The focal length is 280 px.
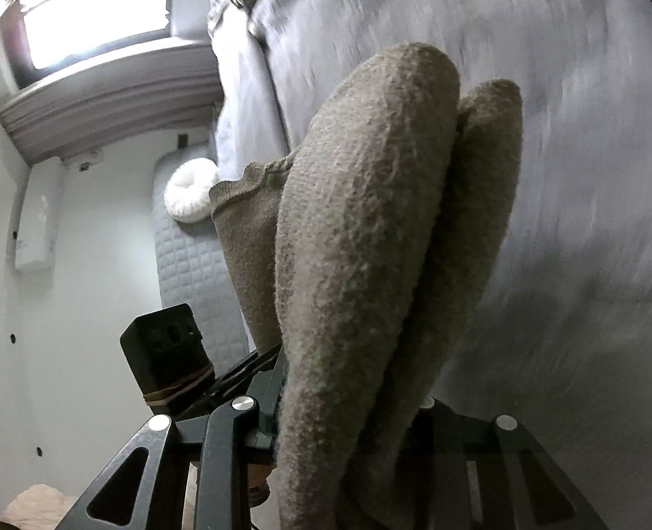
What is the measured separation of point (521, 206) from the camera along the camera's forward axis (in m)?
0.11

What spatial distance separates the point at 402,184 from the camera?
56 mm

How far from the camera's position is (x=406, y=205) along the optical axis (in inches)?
2.23

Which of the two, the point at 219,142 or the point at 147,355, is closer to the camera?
the point at 147,355

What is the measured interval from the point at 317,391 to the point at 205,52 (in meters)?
2.01

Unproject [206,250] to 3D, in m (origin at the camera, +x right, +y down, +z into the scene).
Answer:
(-0.652, -0.086, 1.461)

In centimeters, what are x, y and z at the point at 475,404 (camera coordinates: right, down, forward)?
(9.5, 8.7, 14.6)

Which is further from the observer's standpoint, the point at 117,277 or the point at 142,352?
the point at 117,277

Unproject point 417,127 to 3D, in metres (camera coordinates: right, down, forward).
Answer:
(0.020, -0.030, 0.055)

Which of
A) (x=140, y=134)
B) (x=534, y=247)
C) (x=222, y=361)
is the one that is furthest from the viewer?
(x=140, y=134)

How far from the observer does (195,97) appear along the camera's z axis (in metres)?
1.68

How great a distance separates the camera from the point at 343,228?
0.06 m

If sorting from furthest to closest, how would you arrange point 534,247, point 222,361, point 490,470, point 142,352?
1. point 222,361
2. point 142,352
3. point 534,247
4. point 490,470

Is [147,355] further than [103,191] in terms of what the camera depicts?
No

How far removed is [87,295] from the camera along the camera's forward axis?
4.441 feet

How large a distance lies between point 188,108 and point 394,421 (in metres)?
2.35

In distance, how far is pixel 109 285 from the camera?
1.43 metres

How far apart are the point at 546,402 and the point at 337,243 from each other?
0.13 metres

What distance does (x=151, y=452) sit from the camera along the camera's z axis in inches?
2.35

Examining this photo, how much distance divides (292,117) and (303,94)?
65 millimetres

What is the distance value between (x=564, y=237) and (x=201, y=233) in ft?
5.26

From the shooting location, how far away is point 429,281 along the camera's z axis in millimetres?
61

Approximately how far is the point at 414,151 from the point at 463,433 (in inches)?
3.26
